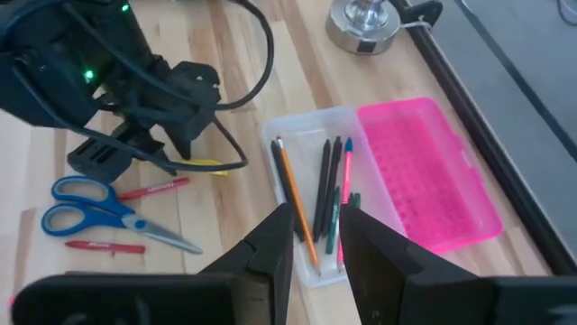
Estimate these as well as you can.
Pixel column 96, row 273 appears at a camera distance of thirty-three centimetres.
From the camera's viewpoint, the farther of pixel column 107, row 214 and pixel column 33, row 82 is pixel column 107, row 214.
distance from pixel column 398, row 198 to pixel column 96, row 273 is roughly thirty-eight centimetres
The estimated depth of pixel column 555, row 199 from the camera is one hundred forty-six centimetres.
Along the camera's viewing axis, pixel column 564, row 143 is one hundred sixty-four centimetres out.
